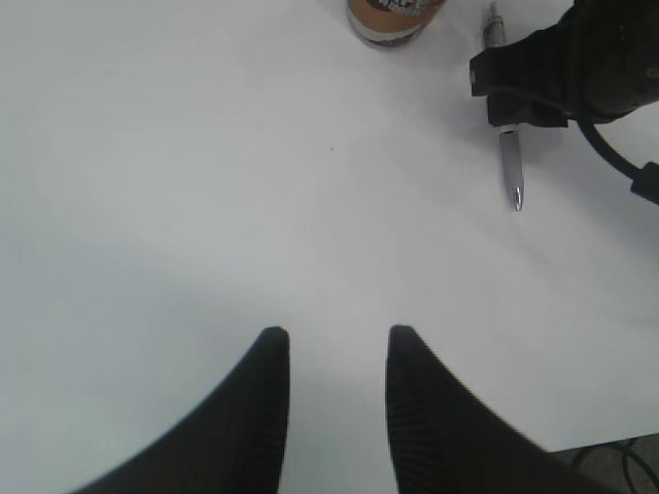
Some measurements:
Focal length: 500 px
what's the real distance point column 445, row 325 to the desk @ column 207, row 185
18.2 cm.

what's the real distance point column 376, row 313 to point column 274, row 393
24.2 cm.

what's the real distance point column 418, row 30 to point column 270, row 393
29.9 cm.

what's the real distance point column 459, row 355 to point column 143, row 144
24.6 cm.

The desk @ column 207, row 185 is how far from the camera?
32.1 cm.

